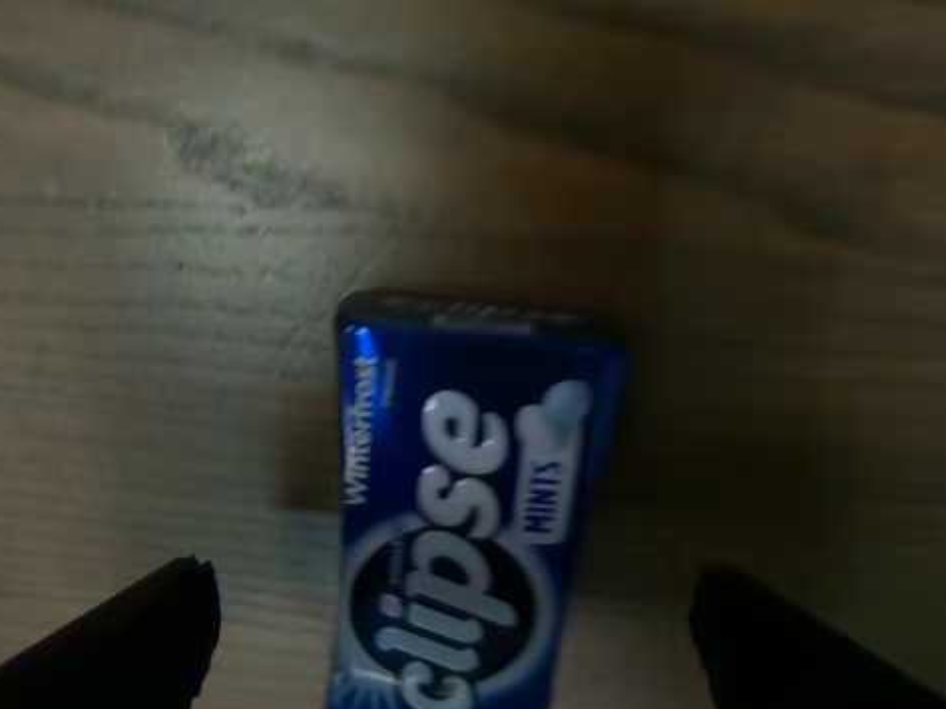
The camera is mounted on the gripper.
gripper aim correction toward the blue mint pack ... 0.2 centimetres to the right, then 1.9 centimetres up
